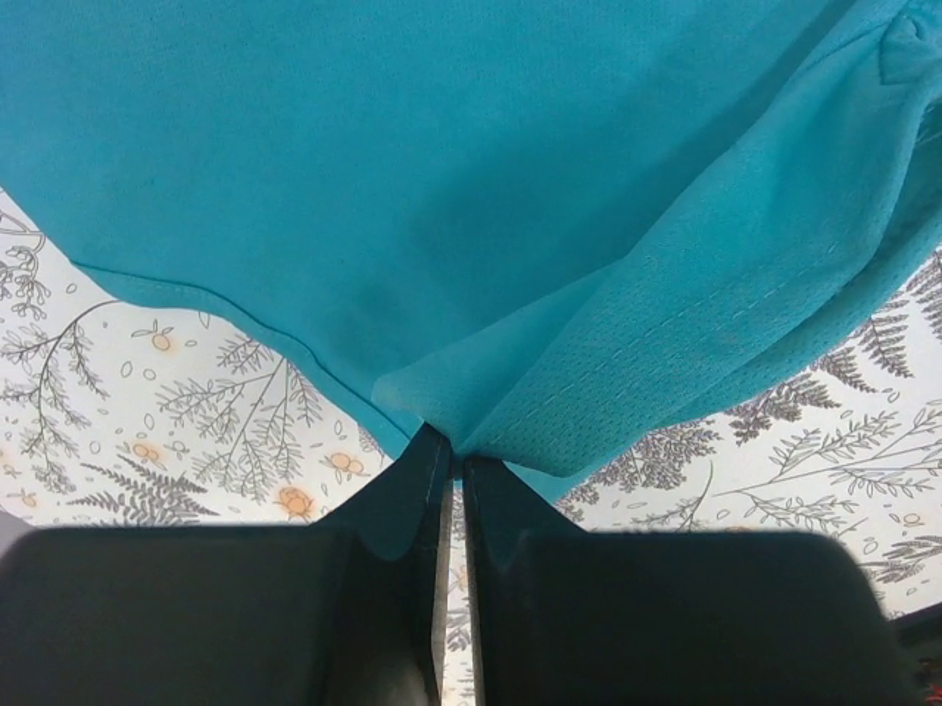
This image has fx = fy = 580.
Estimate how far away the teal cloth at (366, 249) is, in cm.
18.9
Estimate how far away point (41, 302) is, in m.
0.251
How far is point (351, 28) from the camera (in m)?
0.167
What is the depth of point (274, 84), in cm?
17.9
